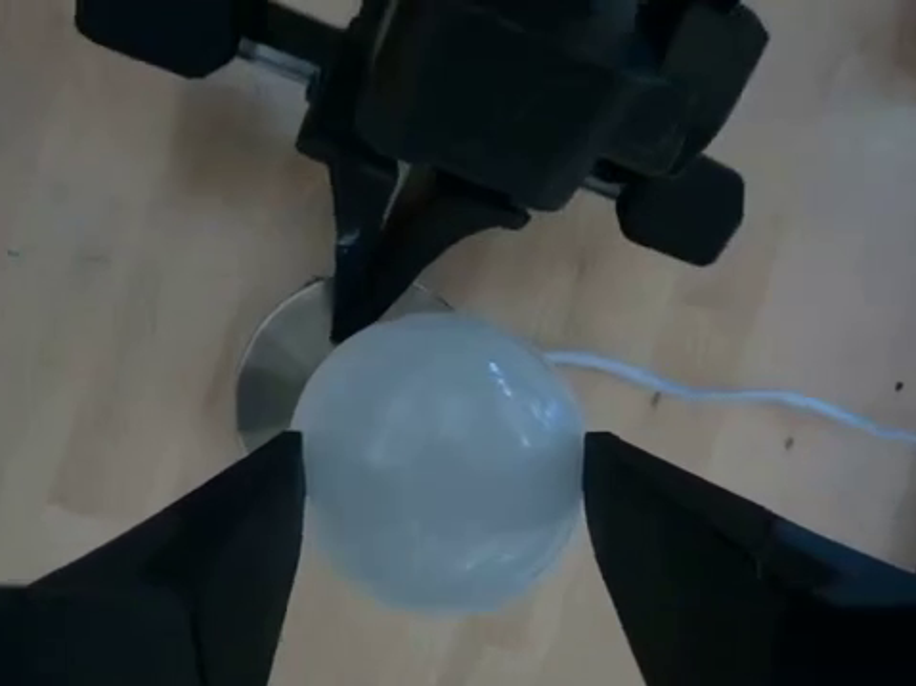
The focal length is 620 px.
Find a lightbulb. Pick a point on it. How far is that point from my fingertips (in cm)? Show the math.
Where the fingertips would meet: at (441, 450), depth: about 10.9 cm
Lightbulb: at (436, 417), depth: about 10.7 cm
Forward = object depth - fingertip depth = 10.7 - 10.9 = -0.2 cm
Right of the fingertips: about -0.1 cm
Down from the fingertips: about -0.6 cm
Straight-line distance = sqrt(forward^2 + right^2 + down^2) = sqrt((-0.2)^2 + (-0.1)^2 + (-0.6)^2) = 0.6 cm
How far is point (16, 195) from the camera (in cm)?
23.4
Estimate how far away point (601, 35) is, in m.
0.11
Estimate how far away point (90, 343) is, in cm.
24.0
